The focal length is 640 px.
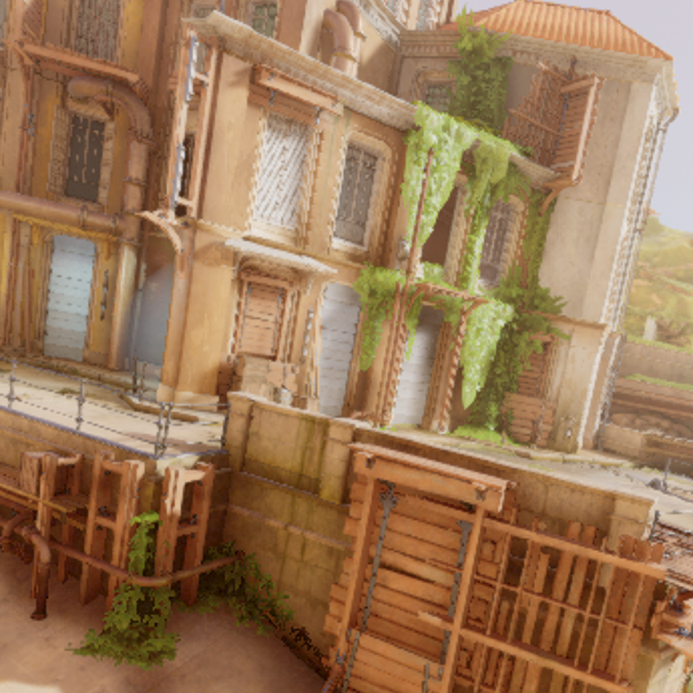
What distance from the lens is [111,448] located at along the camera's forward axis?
12.0 meters

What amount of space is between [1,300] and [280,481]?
1430 cm

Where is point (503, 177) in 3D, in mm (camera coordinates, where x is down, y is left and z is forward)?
(-5172, -5080, 20869)

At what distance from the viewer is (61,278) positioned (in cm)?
2317

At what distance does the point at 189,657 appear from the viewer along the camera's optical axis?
35.6 ft

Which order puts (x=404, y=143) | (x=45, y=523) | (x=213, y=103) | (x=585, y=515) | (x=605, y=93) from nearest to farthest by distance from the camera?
(x=585, y=515) < (x=45, y=523) < (x=213, y=103) < (x=404, y=143) < (x=605, y=93)

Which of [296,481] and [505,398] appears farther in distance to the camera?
[505,398]

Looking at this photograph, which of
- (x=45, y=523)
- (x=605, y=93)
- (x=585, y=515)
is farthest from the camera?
(x=605, y=93)

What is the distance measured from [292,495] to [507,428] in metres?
11.5

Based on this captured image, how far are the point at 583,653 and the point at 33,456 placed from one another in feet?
32.3

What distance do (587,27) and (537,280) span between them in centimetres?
852

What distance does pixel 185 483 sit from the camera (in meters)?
11.9

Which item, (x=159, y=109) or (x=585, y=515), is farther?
(x=159, y=109)

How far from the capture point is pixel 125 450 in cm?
1186

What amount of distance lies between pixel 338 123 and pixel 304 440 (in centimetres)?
991

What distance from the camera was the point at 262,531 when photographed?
12.4 m

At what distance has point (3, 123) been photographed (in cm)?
2281

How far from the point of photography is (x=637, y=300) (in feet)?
115

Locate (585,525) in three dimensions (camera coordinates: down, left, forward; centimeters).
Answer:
(271, -364, 905)

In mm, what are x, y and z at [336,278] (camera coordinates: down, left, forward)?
(-1764, 138, 18814)

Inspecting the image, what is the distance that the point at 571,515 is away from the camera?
369 inches

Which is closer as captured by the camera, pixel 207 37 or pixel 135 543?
pixel 135 543

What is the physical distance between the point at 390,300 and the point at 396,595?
10290mm
